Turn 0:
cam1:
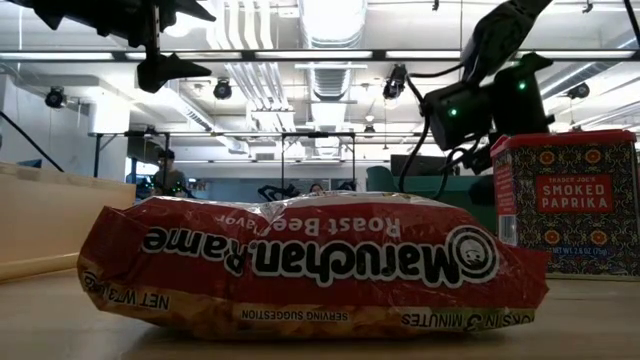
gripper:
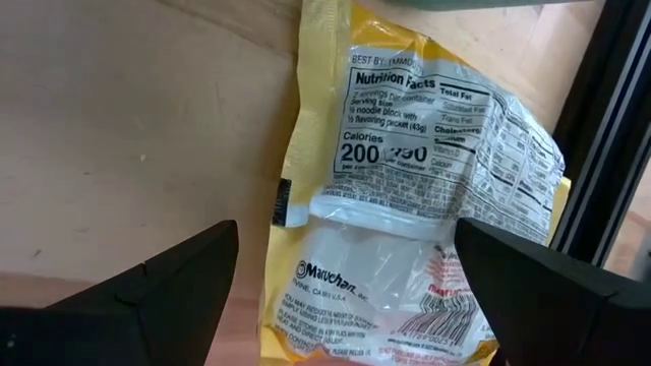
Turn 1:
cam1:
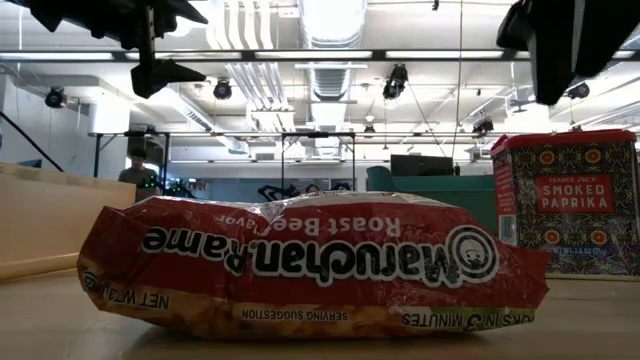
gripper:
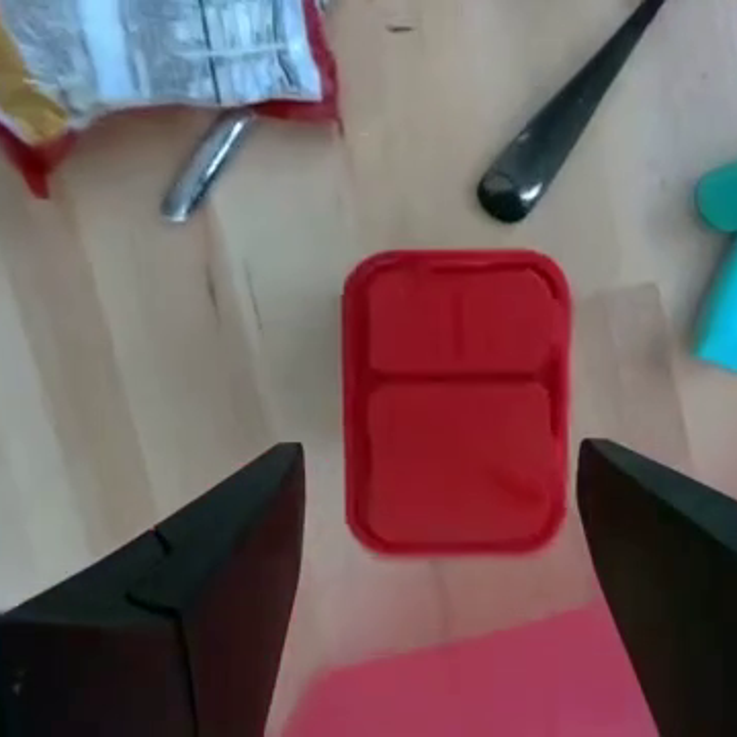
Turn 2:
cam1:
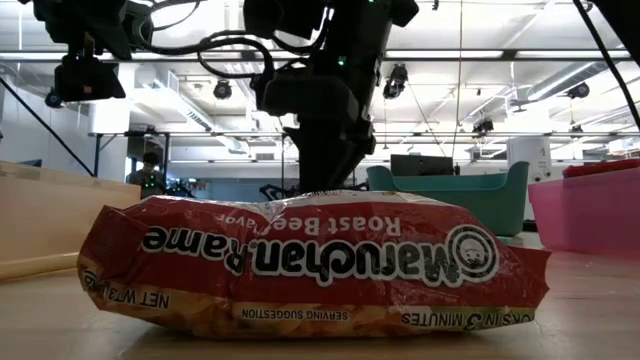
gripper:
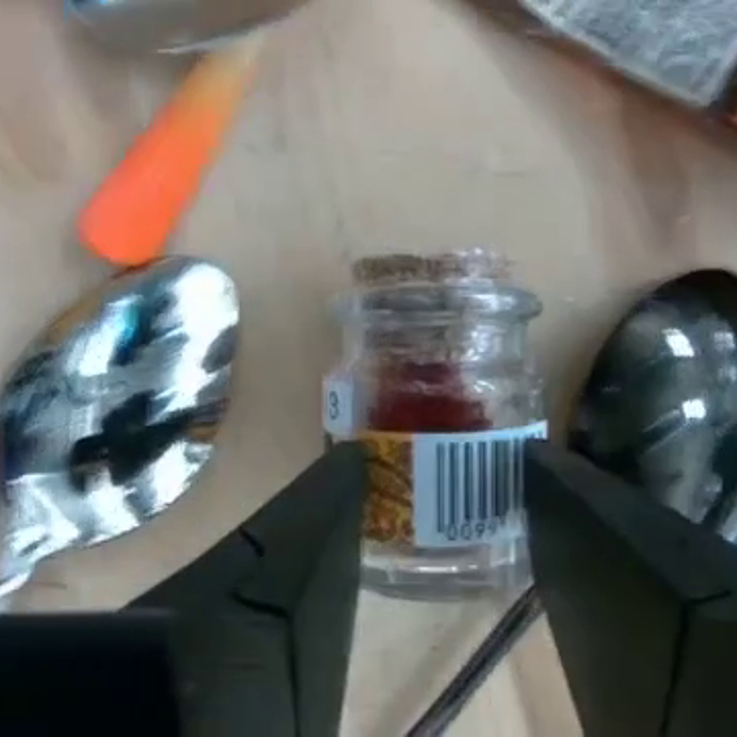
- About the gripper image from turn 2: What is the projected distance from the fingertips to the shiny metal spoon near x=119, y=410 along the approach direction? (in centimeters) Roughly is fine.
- ~2cm
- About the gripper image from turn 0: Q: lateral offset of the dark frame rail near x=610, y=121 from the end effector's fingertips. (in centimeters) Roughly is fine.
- right: 15cm
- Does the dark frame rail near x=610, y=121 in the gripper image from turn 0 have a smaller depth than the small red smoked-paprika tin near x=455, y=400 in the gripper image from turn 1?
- no
